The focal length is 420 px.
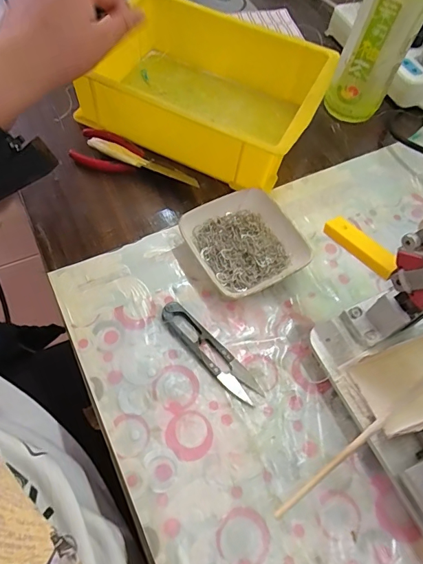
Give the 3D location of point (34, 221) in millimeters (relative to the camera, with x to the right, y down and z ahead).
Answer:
(-168, -58, 385)

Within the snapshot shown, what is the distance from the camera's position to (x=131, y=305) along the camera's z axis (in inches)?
13.88

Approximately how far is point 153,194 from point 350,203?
0.203 m

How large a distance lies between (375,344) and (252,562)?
0.172 metres

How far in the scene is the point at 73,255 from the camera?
0.369 m

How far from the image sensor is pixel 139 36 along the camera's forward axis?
1.626ft

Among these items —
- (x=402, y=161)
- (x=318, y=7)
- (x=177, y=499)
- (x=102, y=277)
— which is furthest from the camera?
(x=318, y=7)

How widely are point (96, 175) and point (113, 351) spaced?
192mm

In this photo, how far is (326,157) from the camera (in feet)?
1.558

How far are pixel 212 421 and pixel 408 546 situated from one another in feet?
0.494

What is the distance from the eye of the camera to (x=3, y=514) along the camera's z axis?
193mm

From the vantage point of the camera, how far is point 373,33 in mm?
407

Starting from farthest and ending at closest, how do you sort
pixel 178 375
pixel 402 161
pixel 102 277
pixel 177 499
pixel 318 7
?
pixel 318 7 → pixel 402 161 → pixel 102 277 → pixel 178 375 → pixel 177 499

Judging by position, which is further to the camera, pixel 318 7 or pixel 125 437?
pixel 318 7

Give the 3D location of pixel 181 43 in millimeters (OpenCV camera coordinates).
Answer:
(-37, -296, 501)

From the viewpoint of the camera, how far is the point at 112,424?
12.07 inches

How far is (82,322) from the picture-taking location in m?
0.341

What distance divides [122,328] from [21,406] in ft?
0.407

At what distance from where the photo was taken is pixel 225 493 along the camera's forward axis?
295 millimetres

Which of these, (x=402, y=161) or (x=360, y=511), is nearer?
(x=360, y=511)

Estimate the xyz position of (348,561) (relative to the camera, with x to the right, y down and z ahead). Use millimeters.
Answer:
(89, 181, 286)

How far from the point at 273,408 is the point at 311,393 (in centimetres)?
3.4

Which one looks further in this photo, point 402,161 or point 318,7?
point 318,7
